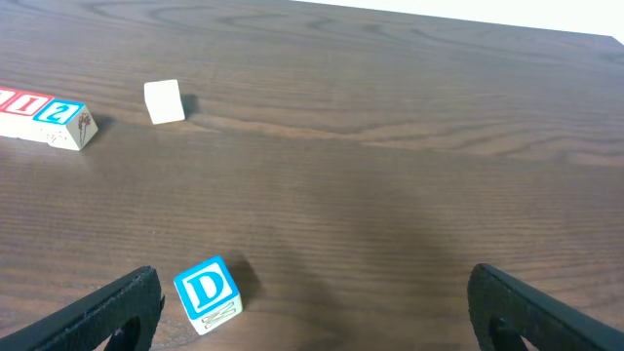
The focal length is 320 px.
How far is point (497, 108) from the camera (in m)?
0.386
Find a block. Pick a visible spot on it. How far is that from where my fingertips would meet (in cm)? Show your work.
Where the fingertips would meet: at (308, 290), depth ≈ 9.5 cm
Block: at (207, 288), depth ≈ 18.5 cm
Ahead = object depth − fingertip depth = 18.5 − 9.5 = 9.0 cm
Right of the fingertips ≈ -6.0 cm
Down from the fingertips ≈ 3.2 cm
Total distance = √(ahead² + right² + down²) = √(9.0² + (-6.0)² + 3.2²) = 11.3 cm
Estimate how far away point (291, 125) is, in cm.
32.9
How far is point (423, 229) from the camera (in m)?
0.261
